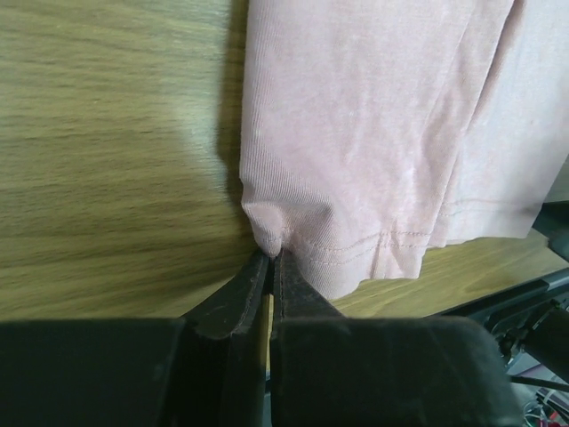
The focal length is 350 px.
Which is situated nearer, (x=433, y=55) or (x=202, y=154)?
(x=202, y=154)

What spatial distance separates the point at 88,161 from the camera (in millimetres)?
100

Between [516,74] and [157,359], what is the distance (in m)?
0.207

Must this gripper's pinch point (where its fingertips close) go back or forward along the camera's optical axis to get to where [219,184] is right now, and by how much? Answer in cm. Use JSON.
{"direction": "back", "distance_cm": 2.4}

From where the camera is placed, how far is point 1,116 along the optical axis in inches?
3.39

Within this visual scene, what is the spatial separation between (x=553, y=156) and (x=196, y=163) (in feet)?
0.796

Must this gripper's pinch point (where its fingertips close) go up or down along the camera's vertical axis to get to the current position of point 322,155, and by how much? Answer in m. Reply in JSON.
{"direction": "up", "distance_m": 0.041}

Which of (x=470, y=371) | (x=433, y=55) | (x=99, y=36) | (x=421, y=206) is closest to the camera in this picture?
(x=470, y=371)

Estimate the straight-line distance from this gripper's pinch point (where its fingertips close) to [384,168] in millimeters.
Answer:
63

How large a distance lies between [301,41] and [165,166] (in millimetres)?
59

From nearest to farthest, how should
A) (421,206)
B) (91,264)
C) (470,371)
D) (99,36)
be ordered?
(470,371) → (99,36) → (91,264) → (421,206)

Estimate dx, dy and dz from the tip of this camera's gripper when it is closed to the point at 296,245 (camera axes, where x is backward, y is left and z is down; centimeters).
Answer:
(0.6, -1.0, -0.5)

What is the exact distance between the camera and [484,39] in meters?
0.148

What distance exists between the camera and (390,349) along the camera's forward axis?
3.2 centimetres

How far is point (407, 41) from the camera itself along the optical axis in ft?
0.427

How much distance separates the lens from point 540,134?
0.213 m

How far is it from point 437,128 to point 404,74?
0.037 metres

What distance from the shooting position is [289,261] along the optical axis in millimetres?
126

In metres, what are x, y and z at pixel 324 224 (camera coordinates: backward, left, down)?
(-0.141, -0.015, 0.002)

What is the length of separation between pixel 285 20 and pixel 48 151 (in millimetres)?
78

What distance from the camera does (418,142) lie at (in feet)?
0.522

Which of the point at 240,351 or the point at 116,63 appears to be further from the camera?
the point at 116,63

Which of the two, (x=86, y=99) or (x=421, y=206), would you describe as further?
(x=421, y=206)

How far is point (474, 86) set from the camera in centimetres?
15.6

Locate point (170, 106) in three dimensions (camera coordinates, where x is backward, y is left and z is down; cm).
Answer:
(-10.4, 3.5, -3.4)

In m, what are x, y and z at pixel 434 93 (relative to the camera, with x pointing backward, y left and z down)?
(-0.150, -0.064, -0.054)

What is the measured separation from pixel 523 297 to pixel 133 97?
0.387 meters
